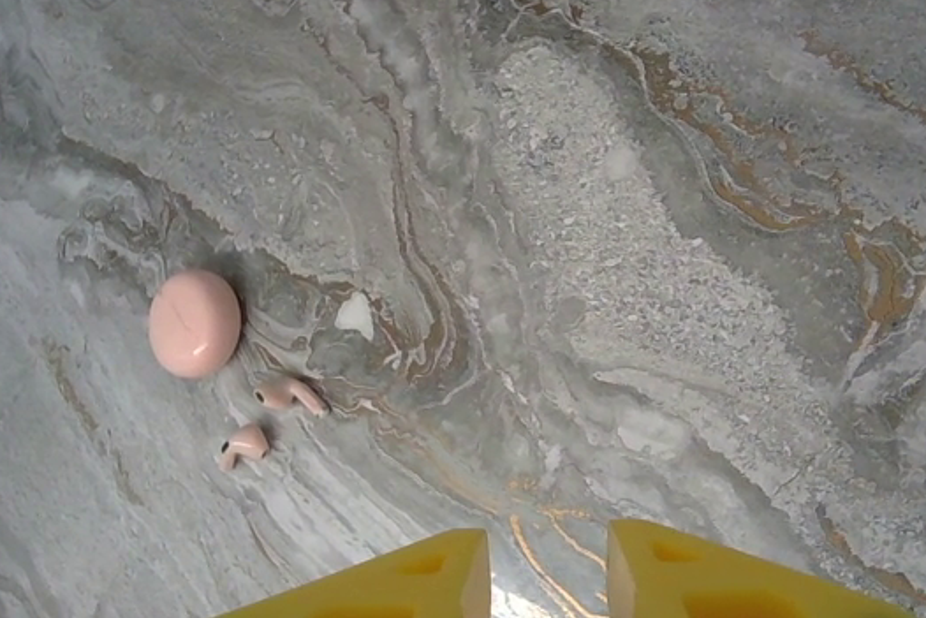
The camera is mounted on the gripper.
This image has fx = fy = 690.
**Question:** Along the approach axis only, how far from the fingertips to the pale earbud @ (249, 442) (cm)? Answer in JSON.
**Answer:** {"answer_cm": 17.2}

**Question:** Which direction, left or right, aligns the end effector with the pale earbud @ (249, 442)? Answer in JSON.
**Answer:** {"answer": "left"}

